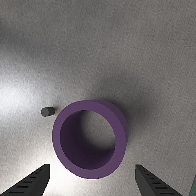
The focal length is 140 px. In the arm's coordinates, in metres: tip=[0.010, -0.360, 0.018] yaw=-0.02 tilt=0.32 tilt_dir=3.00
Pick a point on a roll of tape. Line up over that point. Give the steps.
Roll of tape: pixel (74, 150)
Where the gripper would land: (115, 133)
Offset right in the picture ≈ -0.057 m
Offset up in the picture ≈ -0.026 m
Picture right, in the arm's axes = (cos(yaw), sin(yaw)) = (cos(-0.02), sin(-0.02)) = (1.000, -0.020)
Picture up, in the arm's axes = (-sin(yaw), cos(yaw)) = (0.020, 1.000)
Move = offset right × picture right + offset up × picture up = -0.057 × (1.000, -0.020) + (-0.026) × (0.020, 1.000) = (-0.058, -0.025) m
Target = tip + move = (0.010, -0.360) + (-0.058, -0.025) = (-0.048, -0.385) m
Length of the move = √((-0.058)² + (-0.025)²) = 0.063 m
Lined up already (within 0.02 m)? 0.063 ≥ 0.02, so no
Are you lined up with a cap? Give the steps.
Cap: pixel (47, 111)
Where the gripper would land: (115, 133)
Offset right in the picture ≈ -0.110 m
Offset up in the picture ≈ 0.029 m
Picture right, in the arm's axes = (cos(yaw), sin(yaw)) = (cos(-0.02), sin(-0.02)) = (1.000, -0.020)
Picture up, in the arm's axes = (-sin(yaw), cos(yaw)) = (0.020, 1.000)
Move = offset right × picture right + offset up × picture up = -0.110 × (1.000, -0.020) + 0.029 × (0.020, 1.000) = (-0.109, 0.031) m
Target = tip + move = (0.010, -0.360) + (-0.109, 0.031) = (-0.099, -0.329) m
Length of the move = √((-0.109)² + 0.031²) = 0.113 m
Lined up (within 0.02 m)? 0.113 ≥ 0.02, so no
